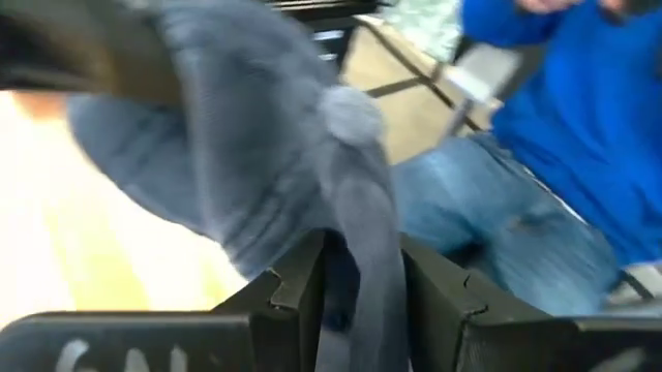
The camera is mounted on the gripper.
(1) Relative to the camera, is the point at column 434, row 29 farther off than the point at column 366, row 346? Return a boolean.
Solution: true
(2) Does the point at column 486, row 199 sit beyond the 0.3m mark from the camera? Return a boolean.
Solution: true
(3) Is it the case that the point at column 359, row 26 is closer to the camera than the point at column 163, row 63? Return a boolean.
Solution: false
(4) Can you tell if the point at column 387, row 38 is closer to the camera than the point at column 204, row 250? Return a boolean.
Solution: false
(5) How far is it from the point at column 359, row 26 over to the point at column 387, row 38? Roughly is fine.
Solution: It's about 2.09m.
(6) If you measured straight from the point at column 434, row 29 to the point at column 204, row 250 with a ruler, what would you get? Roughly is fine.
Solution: Roughly 2.42m in a straight line.
